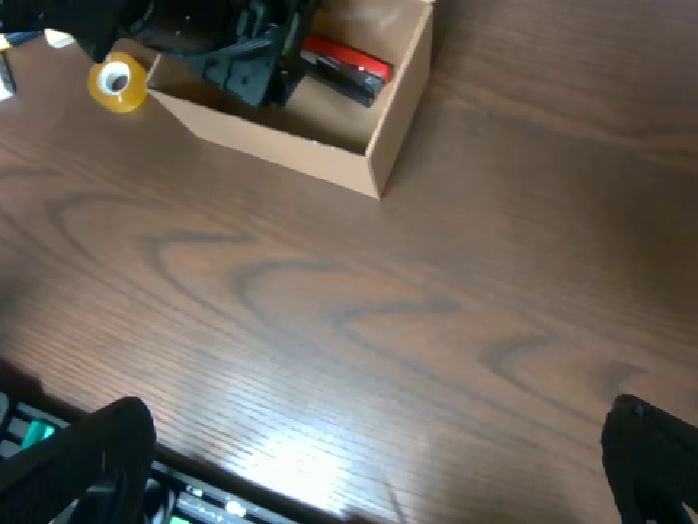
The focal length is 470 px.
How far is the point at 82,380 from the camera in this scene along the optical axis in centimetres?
44.6

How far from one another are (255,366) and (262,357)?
0.39 inches

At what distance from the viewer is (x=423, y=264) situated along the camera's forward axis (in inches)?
16.48

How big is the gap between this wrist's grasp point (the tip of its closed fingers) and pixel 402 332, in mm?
321

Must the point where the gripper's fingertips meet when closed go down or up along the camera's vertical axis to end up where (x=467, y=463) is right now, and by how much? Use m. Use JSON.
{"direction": "down", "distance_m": 0.133}

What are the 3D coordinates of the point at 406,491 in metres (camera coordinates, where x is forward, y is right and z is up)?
(0.390, 0.048, -0.191)

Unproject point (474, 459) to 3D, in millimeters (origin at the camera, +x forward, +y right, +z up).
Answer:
(386, 105, -163)

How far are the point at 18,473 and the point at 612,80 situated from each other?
498 millimetres

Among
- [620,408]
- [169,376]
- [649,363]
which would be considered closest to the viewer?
[620,408]

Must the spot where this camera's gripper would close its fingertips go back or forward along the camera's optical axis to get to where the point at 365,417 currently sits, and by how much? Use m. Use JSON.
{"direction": "forward", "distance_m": 0.310}

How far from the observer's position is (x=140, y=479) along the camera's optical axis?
0.321 ft

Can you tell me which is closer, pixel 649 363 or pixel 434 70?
pixel 649 363

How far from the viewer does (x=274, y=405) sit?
1.369 feet

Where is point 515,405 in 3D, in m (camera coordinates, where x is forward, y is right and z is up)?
(0.388, 0.140, -0.120)

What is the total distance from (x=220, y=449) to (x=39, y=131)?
14.58 inches

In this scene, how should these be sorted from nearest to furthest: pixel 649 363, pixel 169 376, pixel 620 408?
pixel 620 408 → pixel 649 363 → pixel 169 376

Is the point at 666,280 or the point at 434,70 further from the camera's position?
the point at 434,70

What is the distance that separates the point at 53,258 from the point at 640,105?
1.883ft

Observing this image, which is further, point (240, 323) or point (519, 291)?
point (240, 323)

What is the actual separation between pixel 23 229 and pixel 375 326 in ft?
1.194

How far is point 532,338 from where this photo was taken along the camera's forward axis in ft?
1.296

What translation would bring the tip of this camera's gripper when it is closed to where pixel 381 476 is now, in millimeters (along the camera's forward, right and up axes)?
(300, 23, -146)

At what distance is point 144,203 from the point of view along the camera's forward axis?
467 millimetres

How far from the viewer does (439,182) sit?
0.429 m

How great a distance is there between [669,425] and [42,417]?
1.608 feet

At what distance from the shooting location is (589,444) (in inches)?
14.76

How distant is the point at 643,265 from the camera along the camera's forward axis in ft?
1.284
